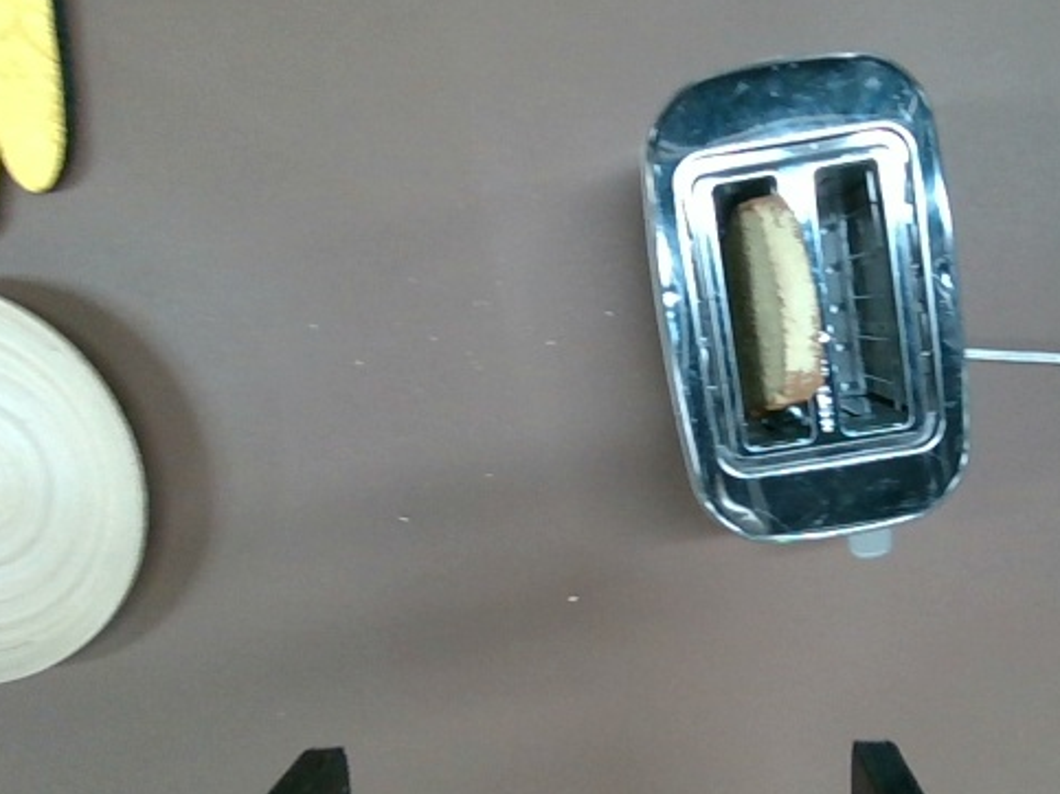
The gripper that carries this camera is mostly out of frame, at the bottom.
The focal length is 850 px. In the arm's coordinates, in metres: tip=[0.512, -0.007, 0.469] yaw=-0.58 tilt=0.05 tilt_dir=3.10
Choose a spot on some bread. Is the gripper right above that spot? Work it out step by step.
Bread: at (777, 303)
Where the gripper would land: (668, 440)
Error right in the picture ≈ 0.058 m
Error up in the picture ≈ 0.093 m
Picture right, in the arm's axes = (cos(yaw), sin(yaw)) = (cos(-0.58), sin(-0.58)) = (0.836, -0.548)
Picture up, in the arm's axes = (-sin(yaw), cos(yaw)) = (0.548, 0.836)
Move = error right · picture right + error up · picture up = 0.058 · (0.836, -0.548) + 0.093 · (0.548, 0.836) = (0.099, 0.046) m
Target = tip + move = (0.512, -0.007) + (0.099, 0.046) = (0.611, 0.039) m
Distance to move = √(0.099² + 0.046²) = 0.109 m
Lined up (within 0.02 m)? 0.109 ≥ 0.02, so no
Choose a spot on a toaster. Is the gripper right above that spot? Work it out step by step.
Toaster: at (918, 358)
Where the gripper would land: (668, 440)
Error right in the picture ≈ 0.137 m
Error up in the picture ≈ 0.065 m
Picture right, in the arm's axes = (cos(yaw), sin(yaw)) = (cos(-0.58), sin(-0.58)) = (0.836, -0.548)
Picture up, in the arm's axes = (-sin(yaw), cos(yaw)) = (0.548, 0.836)
Move = error right · picture right + error up · picture up = 0.137 · (0.836, -0.548) + 0.065 · (0.548, 0.836) = (0.150, -0.021) m
Target = tip + move = (0.512, -0.007) + (0.150, -0.021) = (0.662, -0.028) m
Distance to move = √(0.150² + (-0.021)²) = 0.151 m
Lined up (within 0.02 m)? 0.151 ≥ 0.02, so no
